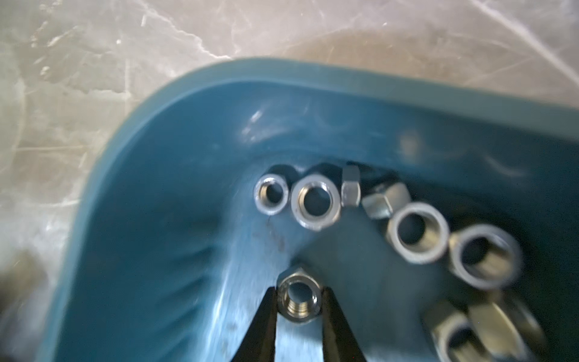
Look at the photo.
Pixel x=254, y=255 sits 0.116 m from the camera.
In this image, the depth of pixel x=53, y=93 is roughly 0.156 m.
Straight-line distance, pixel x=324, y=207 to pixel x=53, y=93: 0.220 m.
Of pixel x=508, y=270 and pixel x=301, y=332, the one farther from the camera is pixel x=301, y=332.
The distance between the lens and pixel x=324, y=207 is 0.106 m.
